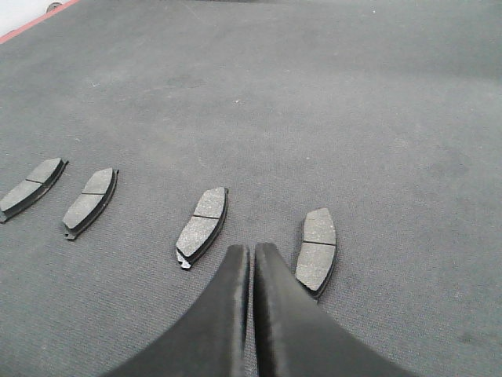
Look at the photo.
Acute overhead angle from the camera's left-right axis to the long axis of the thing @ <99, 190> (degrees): 77
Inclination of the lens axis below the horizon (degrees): 44
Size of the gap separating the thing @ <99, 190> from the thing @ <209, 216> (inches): 4.6
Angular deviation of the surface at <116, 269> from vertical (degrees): 90
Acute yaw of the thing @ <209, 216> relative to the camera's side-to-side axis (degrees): 72
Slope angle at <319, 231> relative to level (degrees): 2
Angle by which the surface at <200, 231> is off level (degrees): 4
